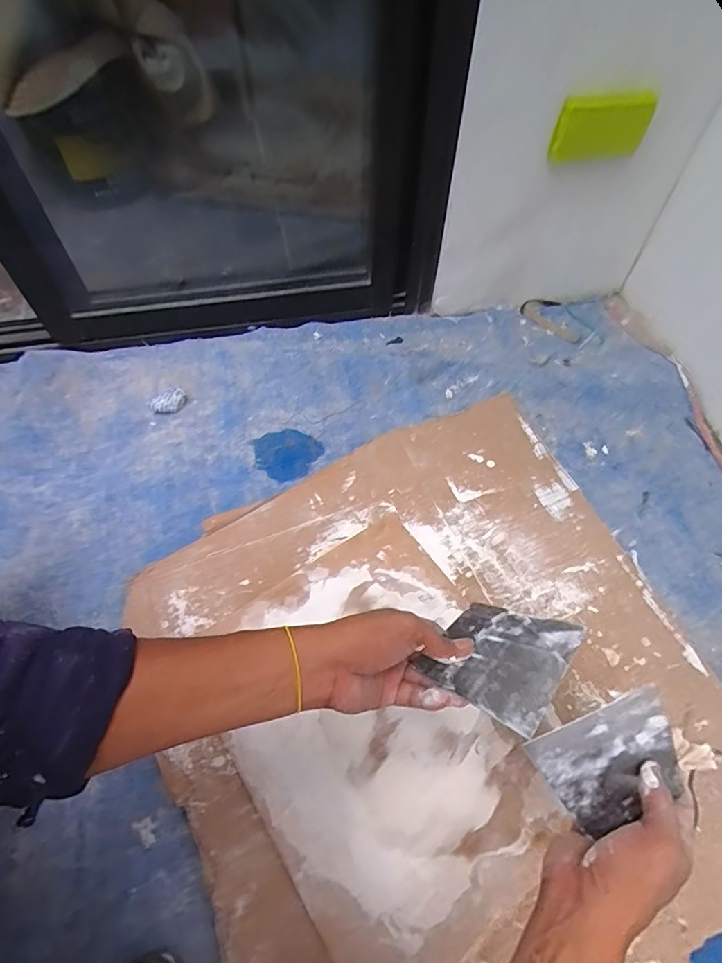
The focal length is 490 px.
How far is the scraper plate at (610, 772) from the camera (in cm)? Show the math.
Edge pixels: (547, 786), (670, 726)
Real size ≈ 10.1 cm
Size in pixels = √((670 − 547)² + (786 − 726)²) = 137 px
Distance = focal length × real size / size in pixels = 490 × 10.1 / 137 = 36.1 cm
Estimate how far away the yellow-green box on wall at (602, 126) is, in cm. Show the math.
Edge pixels: (552, 131), (650, 121)
Real size ≈ 13.5 cm
Size in pixels = √((650 − 552)² + (131 − 121)²) = 99 px
Distance = focal length × real size / size in pixels = 490 × 13.5 / 99 = 66.8 cm
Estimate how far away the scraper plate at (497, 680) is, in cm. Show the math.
Edge pixels: (412, 656), (541, 722)
Real size ≈ 11.6 cm
Size in pixels = √((541 − 412)² + (722 − 656)²) = 145 px
Distance = focal length × real size / size in pixels = 490 × 11.6 / 145 = 39.2 cm
